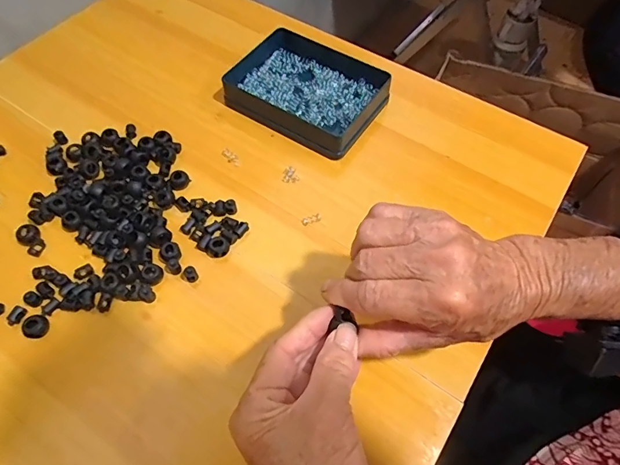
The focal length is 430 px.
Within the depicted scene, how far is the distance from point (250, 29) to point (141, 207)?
281 millimetres

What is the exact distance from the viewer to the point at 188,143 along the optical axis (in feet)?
1.43

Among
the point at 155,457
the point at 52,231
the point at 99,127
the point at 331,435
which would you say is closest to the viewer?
the point at 331,435

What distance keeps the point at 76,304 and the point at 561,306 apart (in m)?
0.35

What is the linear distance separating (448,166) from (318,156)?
0.13 meters

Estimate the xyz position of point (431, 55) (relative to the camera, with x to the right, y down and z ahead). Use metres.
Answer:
(0.391, -0.568, 1.381)

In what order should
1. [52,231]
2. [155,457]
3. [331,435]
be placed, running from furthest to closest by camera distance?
1. [52,231]
2. [155,457]
3. [331,435]

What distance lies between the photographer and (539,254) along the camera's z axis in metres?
0.27

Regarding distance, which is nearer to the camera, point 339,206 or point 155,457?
point 155,457

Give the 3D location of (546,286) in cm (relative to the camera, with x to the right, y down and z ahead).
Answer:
(14.7, 3.4, 26.7)

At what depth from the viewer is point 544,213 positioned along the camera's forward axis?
0.39 meters

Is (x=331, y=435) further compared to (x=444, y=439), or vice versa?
(x=444, y=439)

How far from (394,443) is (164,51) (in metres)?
0.48

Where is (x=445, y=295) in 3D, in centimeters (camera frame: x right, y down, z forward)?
(7.0, 3.3, 22.3)

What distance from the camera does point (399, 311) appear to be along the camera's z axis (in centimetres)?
23.4

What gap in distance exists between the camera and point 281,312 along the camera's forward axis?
0.34 m

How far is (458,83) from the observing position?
888 mm

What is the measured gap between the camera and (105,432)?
30.0 centimetres

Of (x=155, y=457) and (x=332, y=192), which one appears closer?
(x=155, y=457)

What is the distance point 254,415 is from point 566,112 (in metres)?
0.89

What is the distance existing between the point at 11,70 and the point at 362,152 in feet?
1.35

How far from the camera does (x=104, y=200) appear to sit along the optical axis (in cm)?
38.7

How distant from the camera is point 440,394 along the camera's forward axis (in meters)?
0.31
